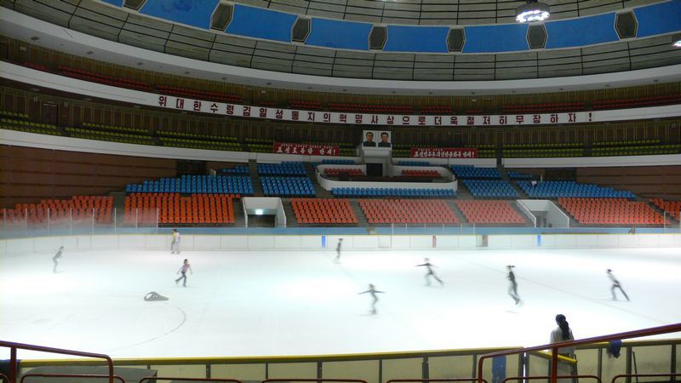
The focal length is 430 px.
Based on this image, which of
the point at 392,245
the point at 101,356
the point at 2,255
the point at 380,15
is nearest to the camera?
the point at 101,356

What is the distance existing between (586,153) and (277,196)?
24.5 meters

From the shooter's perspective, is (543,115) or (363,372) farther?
(543,115)

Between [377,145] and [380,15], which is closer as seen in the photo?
[380,15]

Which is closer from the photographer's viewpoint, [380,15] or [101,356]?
[101,356]

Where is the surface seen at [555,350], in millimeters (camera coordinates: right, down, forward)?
(1631, 1205, 3271)

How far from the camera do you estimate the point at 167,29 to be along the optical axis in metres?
27.2

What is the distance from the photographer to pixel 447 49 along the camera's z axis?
32062mm

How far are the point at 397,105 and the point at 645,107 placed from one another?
18.3 metres

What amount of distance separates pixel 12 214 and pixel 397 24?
2494 cm

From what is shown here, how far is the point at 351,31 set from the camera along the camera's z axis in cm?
3080

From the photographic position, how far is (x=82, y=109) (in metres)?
27.2

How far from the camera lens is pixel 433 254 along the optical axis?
2150 centimetres

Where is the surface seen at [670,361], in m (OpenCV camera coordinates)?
(3.52, 1.81, 4.59)

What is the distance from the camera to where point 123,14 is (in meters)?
25.0

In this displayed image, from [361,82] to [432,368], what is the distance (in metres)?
30.4

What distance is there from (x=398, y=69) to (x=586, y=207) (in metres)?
16.8

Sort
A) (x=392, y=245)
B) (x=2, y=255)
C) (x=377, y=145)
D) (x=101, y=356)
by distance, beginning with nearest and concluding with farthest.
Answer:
(x=101, y=356) → (x=2, y=255) → (x=392, y=245) → (x=377, y=145)

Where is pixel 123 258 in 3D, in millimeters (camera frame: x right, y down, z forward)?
(-9133, 2817, 18172)

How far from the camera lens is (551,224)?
30109mm

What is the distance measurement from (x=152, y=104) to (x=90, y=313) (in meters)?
21.1

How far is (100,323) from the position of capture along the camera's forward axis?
8.85 meters

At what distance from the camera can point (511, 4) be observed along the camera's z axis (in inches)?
1114
